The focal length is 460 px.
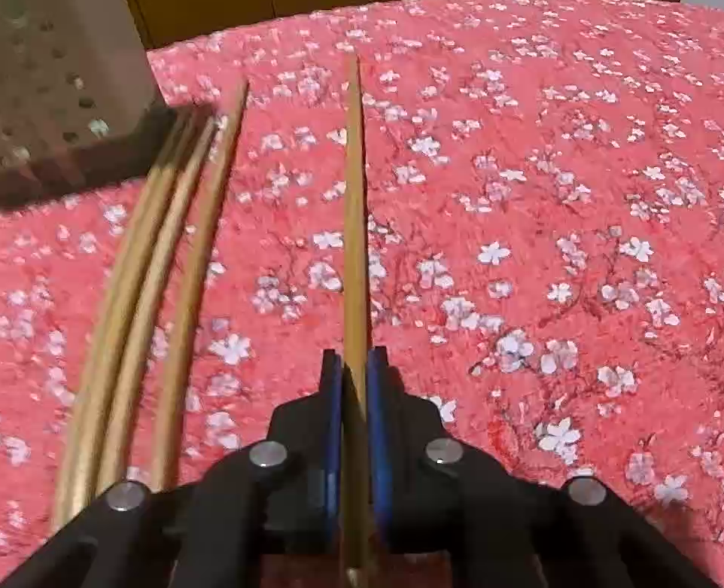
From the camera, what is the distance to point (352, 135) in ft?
0.63

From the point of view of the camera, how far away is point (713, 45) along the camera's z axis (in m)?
0.24

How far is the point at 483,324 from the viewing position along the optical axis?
0.454 ft

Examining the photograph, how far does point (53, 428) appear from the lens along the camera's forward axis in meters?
0.13

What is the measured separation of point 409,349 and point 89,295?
4.99 inches

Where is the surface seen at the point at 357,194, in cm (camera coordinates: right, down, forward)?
(-0.2, -3.7, 17.1)

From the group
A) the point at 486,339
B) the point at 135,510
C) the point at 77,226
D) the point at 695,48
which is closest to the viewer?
the point at 135,510

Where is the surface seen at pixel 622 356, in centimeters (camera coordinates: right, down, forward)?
(8.0, 2.1, 12.5)

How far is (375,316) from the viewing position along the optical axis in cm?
14.5

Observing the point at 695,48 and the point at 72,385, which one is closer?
the point at 72,385

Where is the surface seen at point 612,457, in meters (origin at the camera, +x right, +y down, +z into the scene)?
(0.069, 0.047, 0.109)

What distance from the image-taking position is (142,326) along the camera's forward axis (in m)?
0.15

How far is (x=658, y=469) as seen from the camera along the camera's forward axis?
104 mm

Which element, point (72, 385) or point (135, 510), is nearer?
point (135, 510)

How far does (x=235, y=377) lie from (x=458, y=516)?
0.291 ft

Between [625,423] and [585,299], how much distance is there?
0.04 meters

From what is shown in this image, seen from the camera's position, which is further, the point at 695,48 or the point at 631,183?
the point at 695,48

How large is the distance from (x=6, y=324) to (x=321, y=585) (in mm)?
167

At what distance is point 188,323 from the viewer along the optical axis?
5.83 inches

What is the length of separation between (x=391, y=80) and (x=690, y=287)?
0.580ft

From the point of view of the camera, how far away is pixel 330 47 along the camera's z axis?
257mm

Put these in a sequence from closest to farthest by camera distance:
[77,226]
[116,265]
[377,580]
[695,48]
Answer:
[377,580]
[116,265]
[77,226]
[695,48]

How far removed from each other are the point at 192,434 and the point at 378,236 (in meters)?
0.09
